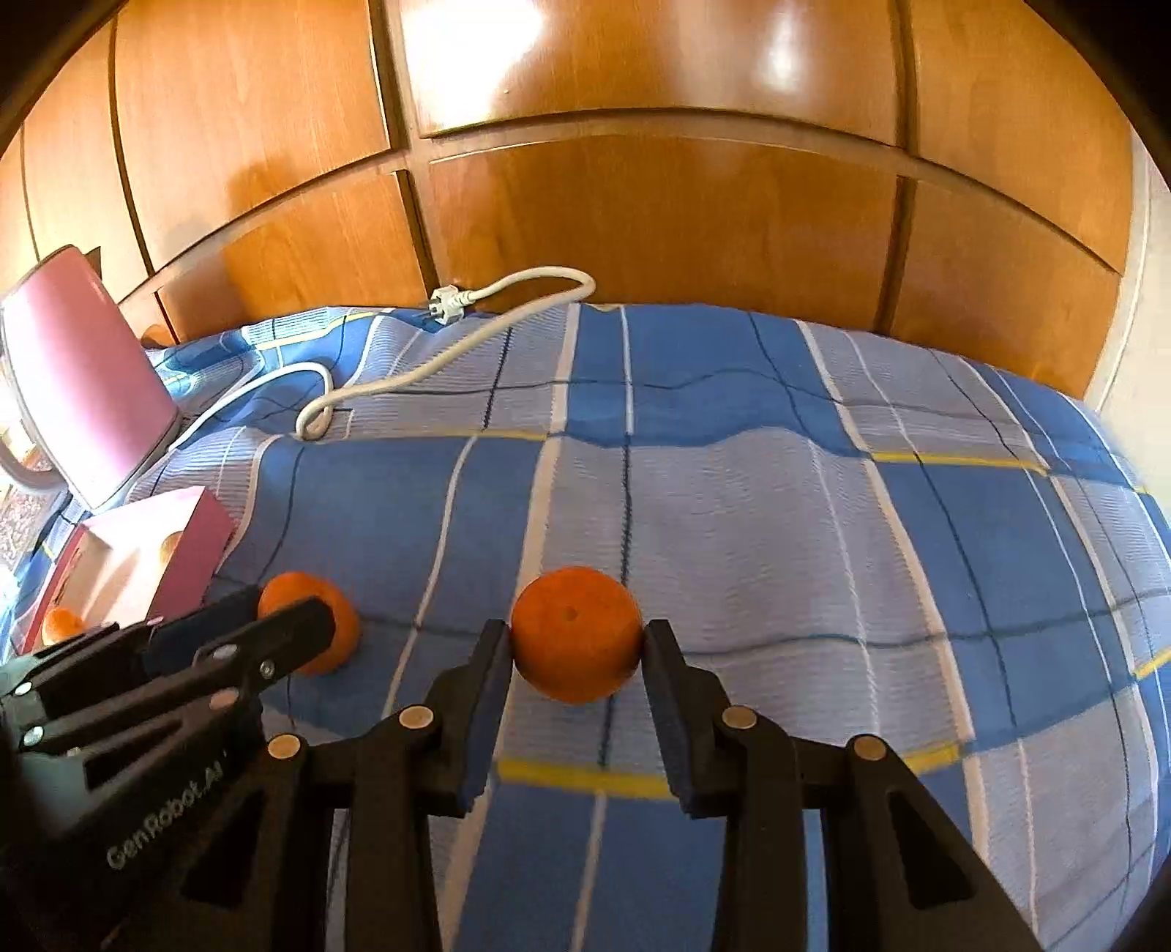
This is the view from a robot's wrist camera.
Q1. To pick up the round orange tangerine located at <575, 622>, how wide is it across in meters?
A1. The span of the round orange tangerine located at <575, 622> from edge to edge is 0.035 metres.

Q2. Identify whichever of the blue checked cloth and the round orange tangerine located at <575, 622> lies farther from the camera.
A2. Of the blue checked cloth and the round orange tangerine located at <575, 622>, the more distant from the viewpoint is the blue checked cloth.

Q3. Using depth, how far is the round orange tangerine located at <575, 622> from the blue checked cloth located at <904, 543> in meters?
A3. A straight line from the round orange tangerine located at <575, 622> to the blue checked cloth located at <904, 543> would be 0.155 metres long.

